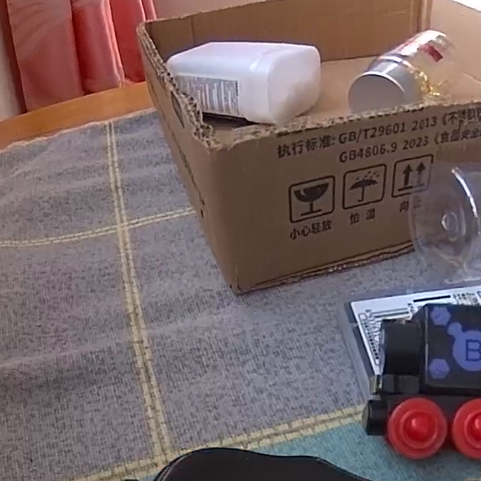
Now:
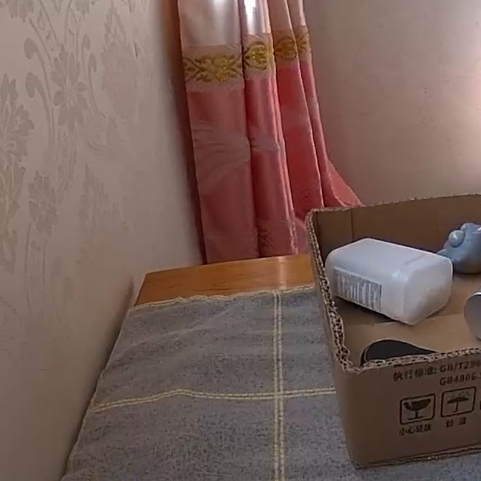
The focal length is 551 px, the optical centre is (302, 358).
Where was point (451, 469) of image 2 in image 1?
[361, 280]
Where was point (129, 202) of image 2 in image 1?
out of view
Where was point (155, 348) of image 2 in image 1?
out of view
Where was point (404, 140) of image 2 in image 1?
out of view
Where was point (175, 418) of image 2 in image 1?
out of view
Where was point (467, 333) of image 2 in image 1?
hidden
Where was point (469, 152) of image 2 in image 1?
out of view
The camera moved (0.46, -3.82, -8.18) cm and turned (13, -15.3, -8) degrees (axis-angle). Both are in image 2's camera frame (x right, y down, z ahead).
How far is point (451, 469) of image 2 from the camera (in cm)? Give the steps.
Same point in image 1: (361, 280)
Lens distortion: too large to triangulate
Estimated depth: about 31.6 cm
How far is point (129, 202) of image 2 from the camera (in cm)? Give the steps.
Same point in image 1: out of view, so can't triangulate
Estimated depth: about 56.8 cm
